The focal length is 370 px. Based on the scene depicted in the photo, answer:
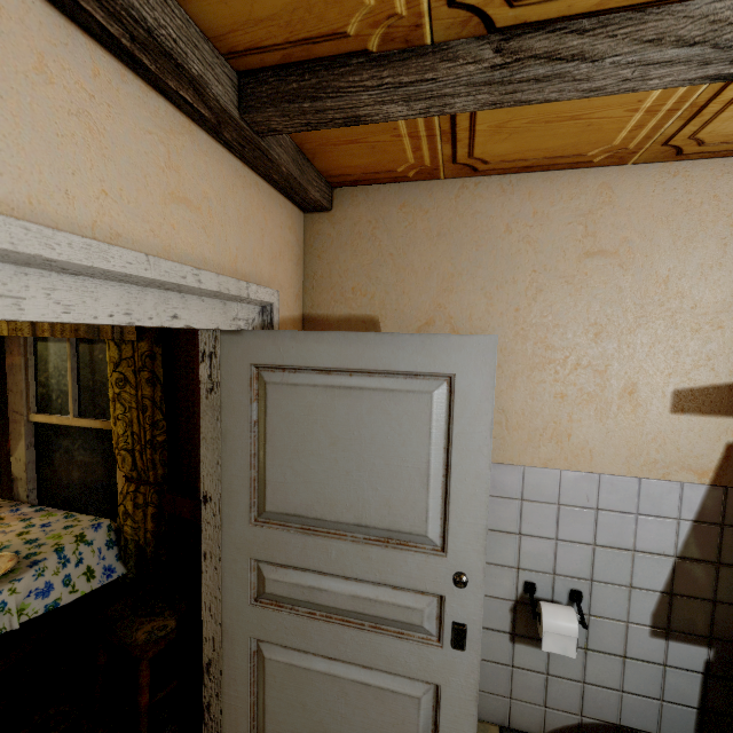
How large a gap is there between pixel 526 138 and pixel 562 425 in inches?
51.7

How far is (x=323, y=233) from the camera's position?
207 centimetres

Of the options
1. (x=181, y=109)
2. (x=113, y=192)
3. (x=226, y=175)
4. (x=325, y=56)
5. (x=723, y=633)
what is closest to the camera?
(x=113, y=192)

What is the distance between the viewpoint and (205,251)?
1306mm

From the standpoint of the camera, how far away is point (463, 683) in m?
1.40

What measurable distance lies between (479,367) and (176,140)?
124 cm

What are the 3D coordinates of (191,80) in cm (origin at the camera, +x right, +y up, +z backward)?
(-49, 80, -102)

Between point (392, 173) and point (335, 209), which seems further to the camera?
point (335, 209)

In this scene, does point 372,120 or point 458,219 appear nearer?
point 372,120

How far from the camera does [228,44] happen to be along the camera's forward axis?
41.1 inches

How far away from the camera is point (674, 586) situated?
1.76 meters

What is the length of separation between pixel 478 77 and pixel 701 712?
290 centimetres

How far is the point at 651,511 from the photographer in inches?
69.4

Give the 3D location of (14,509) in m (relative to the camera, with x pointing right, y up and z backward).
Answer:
(-2.40, -0.97, -2.50)

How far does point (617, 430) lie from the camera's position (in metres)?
1.77

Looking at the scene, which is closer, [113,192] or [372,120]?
[113,192]

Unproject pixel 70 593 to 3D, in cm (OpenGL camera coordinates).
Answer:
(-164, -126, -204)

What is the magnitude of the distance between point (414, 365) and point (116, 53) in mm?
1211

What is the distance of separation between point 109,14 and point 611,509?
252cm

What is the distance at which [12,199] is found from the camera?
2.43 ft

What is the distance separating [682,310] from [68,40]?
7.65ft

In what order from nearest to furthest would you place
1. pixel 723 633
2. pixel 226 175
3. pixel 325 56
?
1. pixel 325 56
2. pixel 226 175
3. pixel 723 633

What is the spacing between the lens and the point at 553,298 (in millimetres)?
1802
